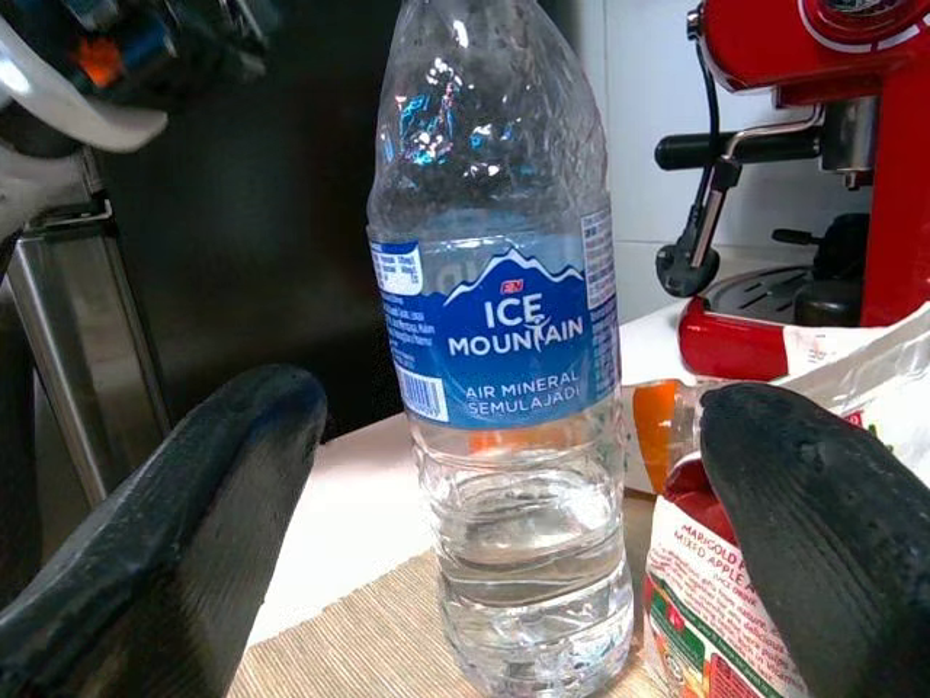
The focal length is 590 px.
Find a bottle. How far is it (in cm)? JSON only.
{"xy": [507, 364], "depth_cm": 13.2}
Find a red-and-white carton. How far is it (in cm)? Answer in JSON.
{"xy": [725, 610], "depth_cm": 13.6}
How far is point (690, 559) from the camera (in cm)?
14.3
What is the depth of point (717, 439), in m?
0.093
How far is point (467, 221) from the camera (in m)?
0.124
